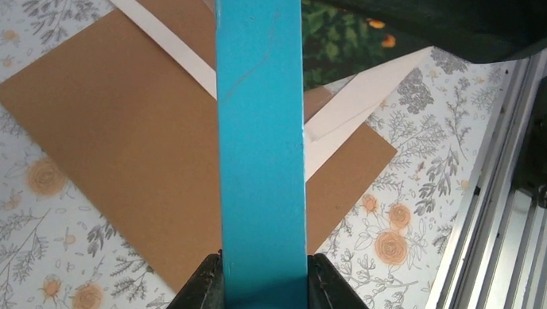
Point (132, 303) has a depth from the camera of 34.8 cm.
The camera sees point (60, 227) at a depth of 36.0 cm.
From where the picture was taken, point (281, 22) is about 7.9 cm away.
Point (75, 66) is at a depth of 41.7 cm.
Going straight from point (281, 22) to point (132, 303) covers 35.8 cm.
